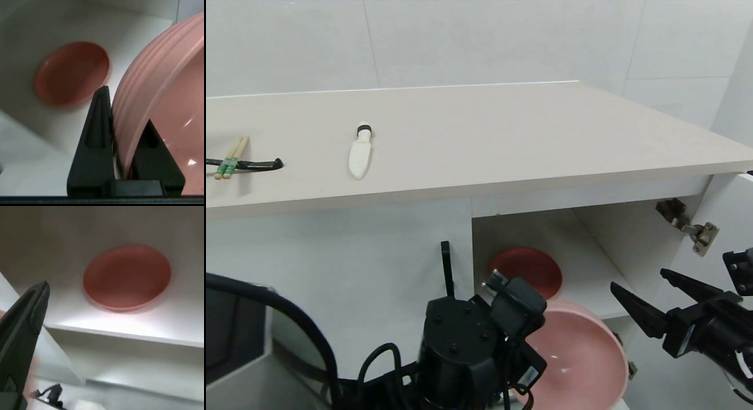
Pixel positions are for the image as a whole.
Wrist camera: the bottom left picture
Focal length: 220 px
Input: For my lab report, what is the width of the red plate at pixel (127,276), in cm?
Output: 15.0 centimetres
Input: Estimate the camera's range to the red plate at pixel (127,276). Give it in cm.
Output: 40.0 centimetres
